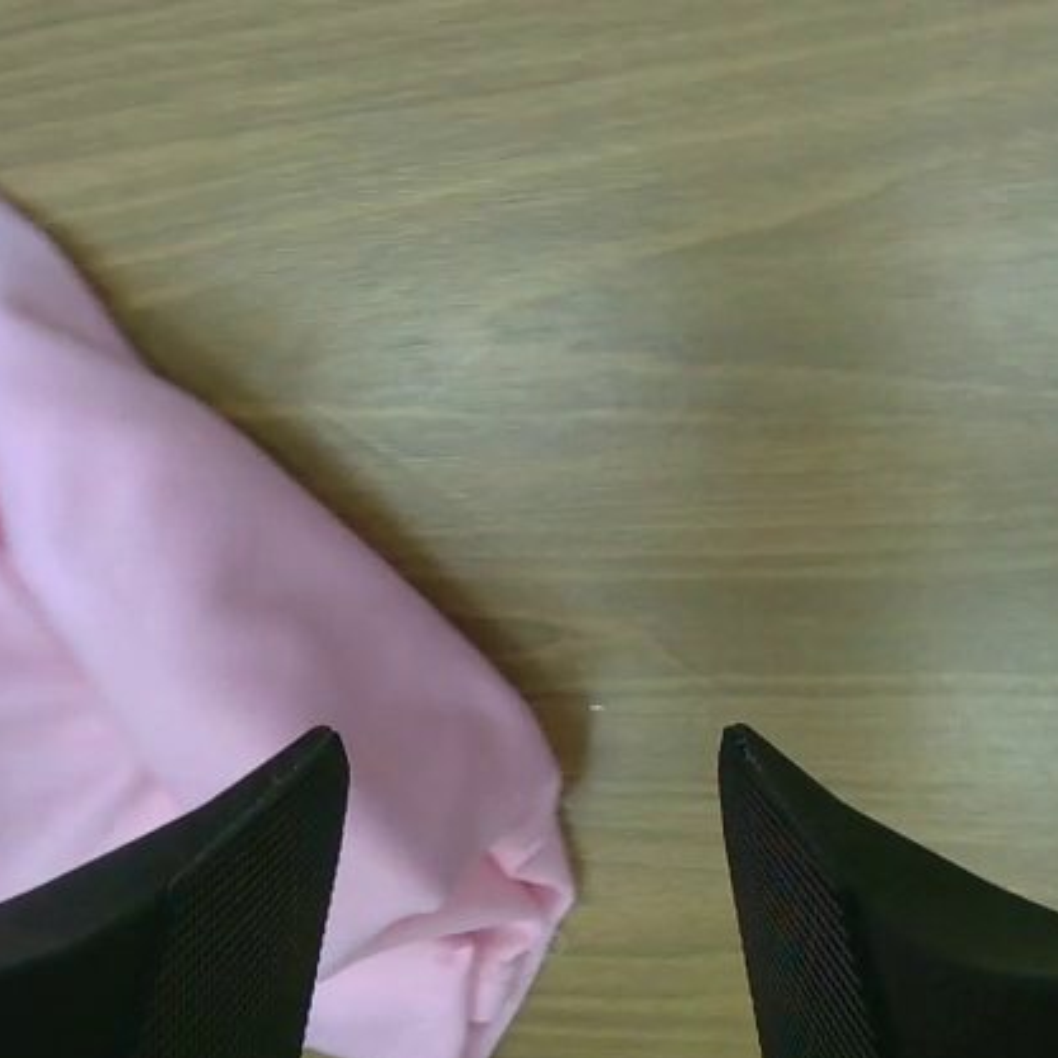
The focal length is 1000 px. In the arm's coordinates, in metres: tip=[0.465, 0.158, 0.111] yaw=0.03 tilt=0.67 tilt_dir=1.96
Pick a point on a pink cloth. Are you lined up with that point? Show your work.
Pink cloth: at (49, 607)
Going straight down, the gripper lands at: (644, 606)
Gap right in the picture ≈ -0.118 m
Gap up in the picture ≈ 0.007 m
Picture right, in the arm's axes = (cos(yaw), sin(yaw)) = (cos(0.03), sin(0.03)) = (1.000, 0.030)
Picture up, in the arm's axes = (-sin(yaw), cos(yaw)) = (-0.030, 1.000)
Move = gap right · picture right + gap up · picture up = -0.118 · (1.000, 0.030) + 0.007 · (-0.030, 1.000) = (-0.118, 0.003) m
Goal = tip + move = (0.465, 0.158) + (-0.118, 0.003) = (0.347, 0.161) m
Length of the move = √((-0.118)² + 0.003²) = 0.118 m
Lined up (within 0.02 m)? 0.118 ≥ 0.02, so no
